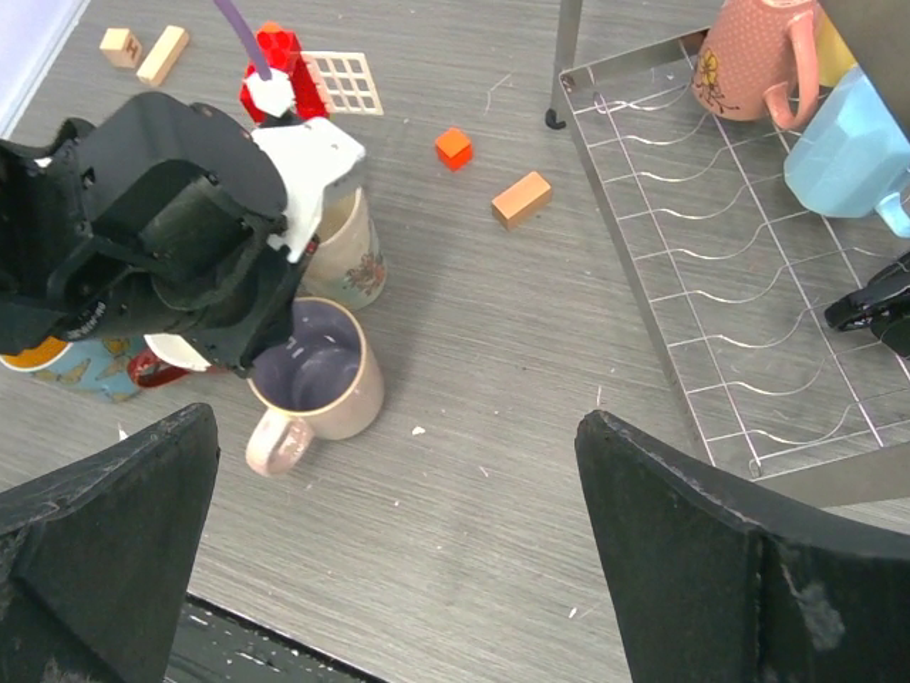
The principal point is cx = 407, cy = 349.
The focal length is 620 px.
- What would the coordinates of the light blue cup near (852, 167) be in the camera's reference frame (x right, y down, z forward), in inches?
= (12.2, -5.0, 16.7)
